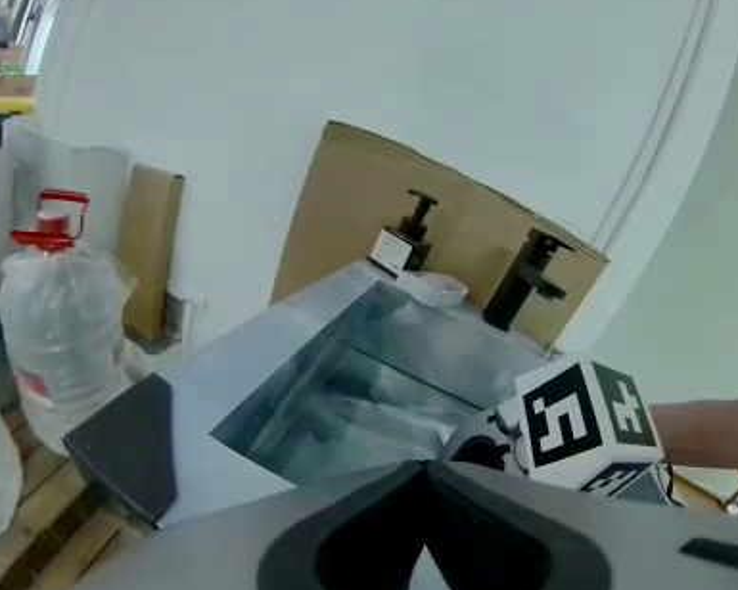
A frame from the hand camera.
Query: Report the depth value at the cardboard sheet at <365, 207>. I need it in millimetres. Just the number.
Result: 558
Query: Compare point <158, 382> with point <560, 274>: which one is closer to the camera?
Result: point <158, 382>
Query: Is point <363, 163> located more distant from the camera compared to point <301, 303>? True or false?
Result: true
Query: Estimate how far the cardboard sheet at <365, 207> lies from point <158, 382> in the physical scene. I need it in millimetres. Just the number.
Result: 479
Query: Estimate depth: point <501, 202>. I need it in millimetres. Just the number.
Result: 479
